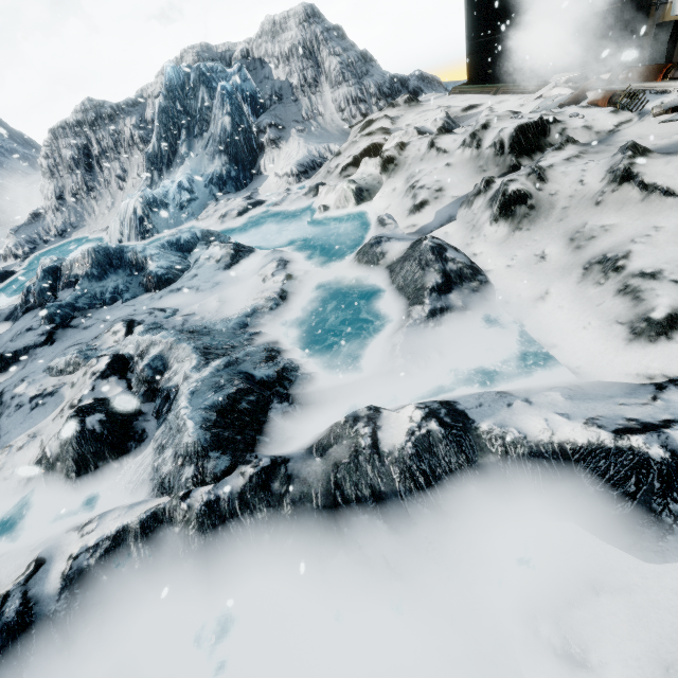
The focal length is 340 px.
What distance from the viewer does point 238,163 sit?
47.9 feet

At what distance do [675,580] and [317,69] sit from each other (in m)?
19.8

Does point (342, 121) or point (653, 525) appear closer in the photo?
point (653, 525)

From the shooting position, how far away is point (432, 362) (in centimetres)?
412

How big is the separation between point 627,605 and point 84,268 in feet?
35.6

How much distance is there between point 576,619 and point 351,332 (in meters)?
3.95

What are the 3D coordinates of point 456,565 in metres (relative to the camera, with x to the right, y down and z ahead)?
(0.89, 1.71, 2.57)

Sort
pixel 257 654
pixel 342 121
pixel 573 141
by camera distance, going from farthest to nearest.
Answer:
pixel 342 121, pixel 573 141, pixel 257 654

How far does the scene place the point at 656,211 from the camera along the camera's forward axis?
3.94 m

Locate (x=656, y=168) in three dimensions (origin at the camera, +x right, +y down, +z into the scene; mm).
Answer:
(3875, -2077, 4141)

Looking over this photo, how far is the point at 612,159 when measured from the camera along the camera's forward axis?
4609 mm

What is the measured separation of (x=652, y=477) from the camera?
7.69 ft

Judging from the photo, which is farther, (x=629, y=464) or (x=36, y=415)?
(x=36, y=415)

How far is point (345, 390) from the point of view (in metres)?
4.14

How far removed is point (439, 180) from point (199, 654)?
8.13 meters

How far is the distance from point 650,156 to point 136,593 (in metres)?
7.57

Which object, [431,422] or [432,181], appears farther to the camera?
[432,181]

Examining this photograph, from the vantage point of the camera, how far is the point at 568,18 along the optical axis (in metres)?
8.59

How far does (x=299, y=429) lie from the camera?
3.89 metres

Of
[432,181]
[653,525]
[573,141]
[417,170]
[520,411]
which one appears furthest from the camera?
[417,170]

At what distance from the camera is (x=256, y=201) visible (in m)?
11.9

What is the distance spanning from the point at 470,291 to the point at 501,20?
11.8 metres

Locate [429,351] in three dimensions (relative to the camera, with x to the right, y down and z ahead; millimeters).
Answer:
(1133, 152, 4242)
